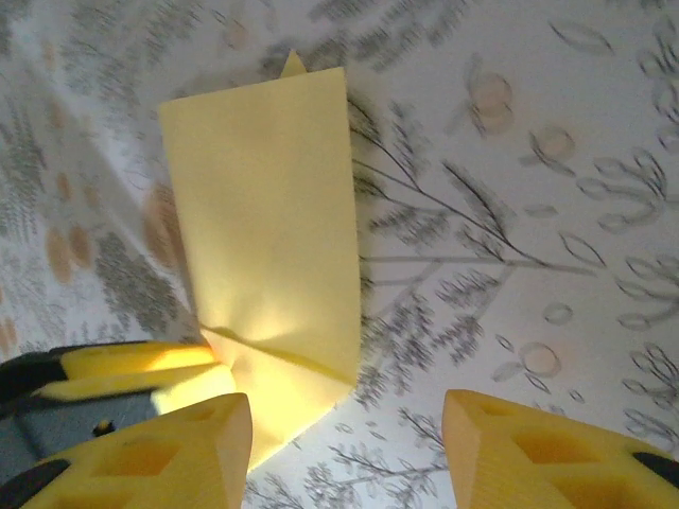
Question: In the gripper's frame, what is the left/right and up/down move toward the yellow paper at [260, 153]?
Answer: To line the gripper up with the yellow paper at [260, 153] in its own frame, it should move 3.0 cm to the left and 4.2 cm up.

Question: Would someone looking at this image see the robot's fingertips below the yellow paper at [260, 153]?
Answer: Yes.

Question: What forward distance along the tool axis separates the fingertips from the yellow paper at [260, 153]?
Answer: The approach depth from the fingertips to the yellow paper at [260, 153] is about 7.9 cm.

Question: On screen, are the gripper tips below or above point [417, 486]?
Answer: The gripper tips appear above point [417, 486] in the image.

